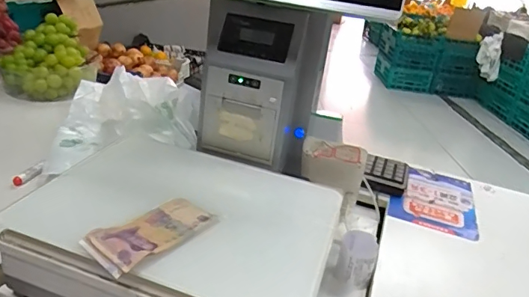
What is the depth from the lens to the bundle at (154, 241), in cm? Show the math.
Edge pixels: (96, 262), (198, 207)
Real size across the line of sight ≈ 12.0 cm
Apparent size = √((198 - 96)² + (262 - 207)²) = 116 px
Focal length ≈ 460 px
Distance from the camera = focal length · real size / apparent size = 460 · 12.0 / 116 = 47.6 cm
